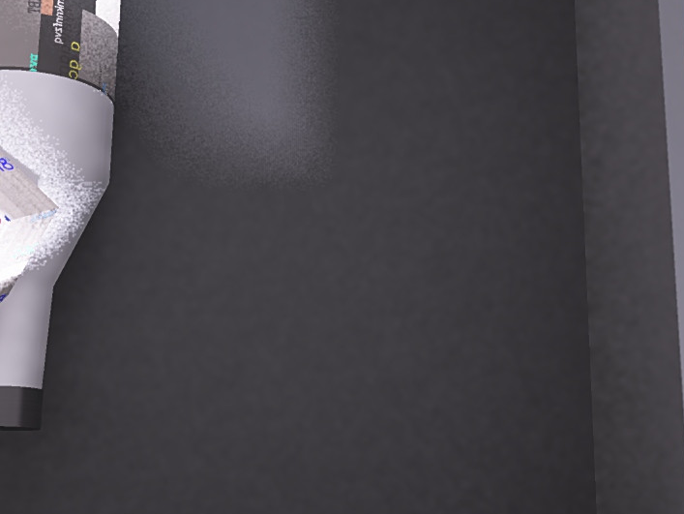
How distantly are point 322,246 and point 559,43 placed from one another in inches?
6.15

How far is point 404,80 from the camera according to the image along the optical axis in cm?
54.7

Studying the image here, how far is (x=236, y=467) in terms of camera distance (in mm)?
510

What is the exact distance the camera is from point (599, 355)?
1.599 ft

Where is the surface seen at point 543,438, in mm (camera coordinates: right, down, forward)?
(92, 83, 505)

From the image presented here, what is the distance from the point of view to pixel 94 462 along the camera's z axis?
20.23 inches

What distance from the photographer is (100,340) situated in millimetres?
526

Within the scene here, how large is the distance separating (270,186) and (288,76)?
57mm

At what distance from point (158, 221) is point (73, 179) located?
6.3cm

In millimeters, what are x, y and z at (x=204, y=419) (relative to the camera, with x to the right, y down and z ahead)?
(-64, 76, 515)

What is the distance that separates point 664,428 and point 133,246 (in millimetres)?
275

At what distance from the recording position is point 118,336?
0.526 meters

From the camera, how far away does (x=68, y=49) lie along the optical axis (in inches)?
19.23

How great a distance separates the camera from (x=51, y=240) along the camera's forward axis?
48.5 centimetres

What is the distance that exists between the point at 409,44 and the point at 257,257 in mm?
132

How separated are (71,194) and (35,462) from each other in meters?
0.129

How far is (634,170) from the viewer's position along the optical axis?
412mm

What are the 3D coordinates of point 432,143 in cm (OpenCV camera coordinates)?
(4.5, -5.5, 53.9)
